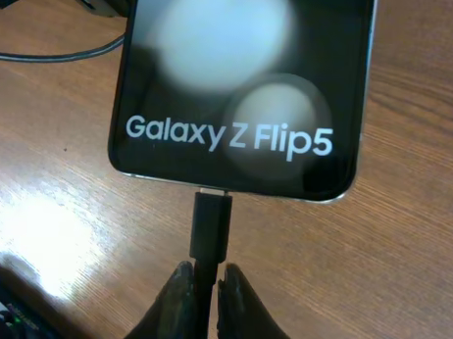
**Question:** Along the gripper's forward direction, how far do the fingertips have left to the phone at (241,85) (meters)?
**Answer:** About 0.018 meters

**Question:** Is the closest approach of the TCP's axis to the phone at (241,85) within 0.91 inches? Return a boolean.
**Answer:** False

